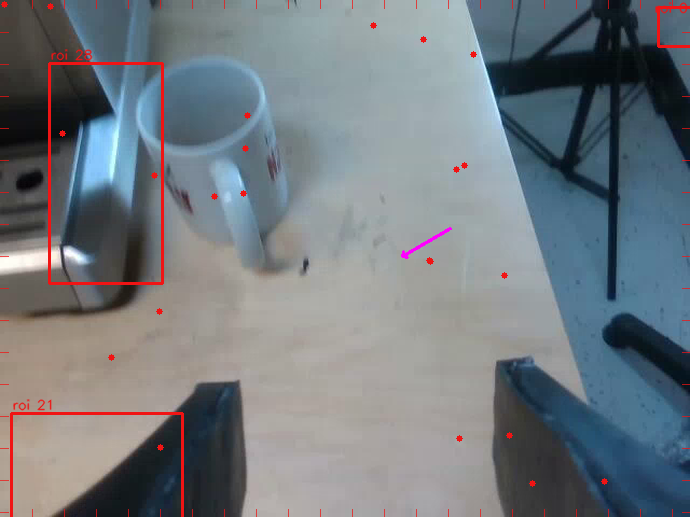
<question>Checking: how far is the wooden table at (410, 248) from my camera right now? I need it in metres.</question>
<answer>0.46 metres.</answer>
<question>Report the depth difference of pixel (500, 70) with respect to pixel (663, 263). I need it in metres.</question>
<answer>0.20 metres.</answer>
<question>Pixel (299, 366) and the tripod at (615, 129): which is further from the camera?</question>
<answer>The tripod at (615, 129).</answer>
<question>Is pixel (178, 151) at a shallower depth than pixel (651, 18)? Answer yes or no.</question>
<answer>Yes.</answer>
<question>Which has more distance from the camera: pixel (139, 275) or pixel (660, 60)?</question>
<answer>Pixel (660, 60).</answer>
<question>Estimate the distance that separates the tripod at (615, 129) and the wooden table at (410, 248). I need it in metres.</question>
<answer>0.93 metres.</answer>
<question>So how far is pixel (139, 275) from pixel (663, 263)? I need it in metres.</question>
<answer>1.14 metres.</answer>
